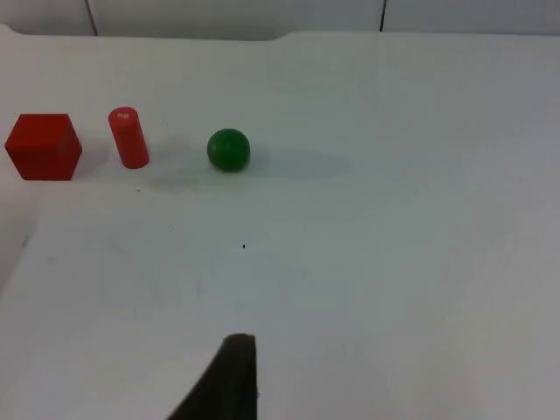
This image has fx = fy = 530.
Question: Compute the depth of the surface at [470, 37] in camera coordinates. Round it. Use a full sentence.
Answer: The surface at [470, 37] appears at a camera distance of 29 inches.

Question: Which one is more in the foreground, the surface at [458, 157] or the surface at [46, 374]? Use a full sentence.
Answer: Out of the surface at [458, 157] and the surface at [46, 374], closest to the camera is the surface at [46, 374].

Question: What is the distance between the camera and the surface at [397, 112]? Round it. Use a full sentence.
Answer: Measured from the camera, the surface at [397, 112] is 25 inches away.

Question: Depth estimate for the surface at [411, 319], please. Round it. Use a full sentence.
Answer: The depth of the surface at [411, 319] is 18 inches.

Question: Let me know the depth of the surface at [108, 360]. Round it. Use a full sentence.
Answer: The surface at [108, 360] sits 17 inches from the camera.

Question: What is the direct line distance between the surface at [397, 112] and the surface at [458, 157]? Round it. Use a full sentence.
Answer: As the crow flies, the surface at [397, 112] to the surface at [458, 157] is 4 inches.

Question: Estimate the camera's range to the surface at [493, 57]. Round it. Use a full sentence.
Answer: The surface at [493, 57] sits 27 inches from the camera.

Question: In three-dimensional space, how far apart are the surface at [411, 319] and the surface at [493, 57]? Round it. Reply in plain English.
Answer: Straight-line distance, the surface at [411, 319] to the surface at [493, 57]: 17 inches.

